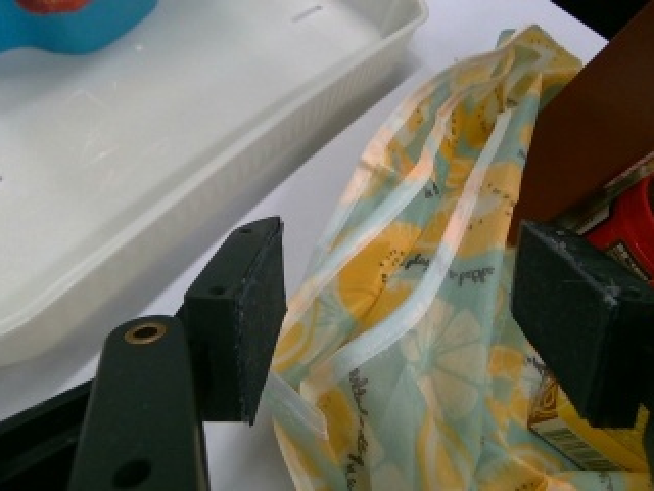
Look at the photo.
How far off is pixel [50, 453] from whoever took this picture? Use centimeters. No need to be exact. Just the number. 6
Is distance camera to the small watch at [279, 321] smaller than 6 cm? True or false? Small watch not found
